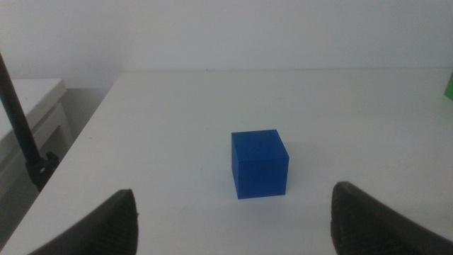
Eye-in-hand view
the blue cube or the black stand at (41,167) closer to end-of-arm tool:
blue cube
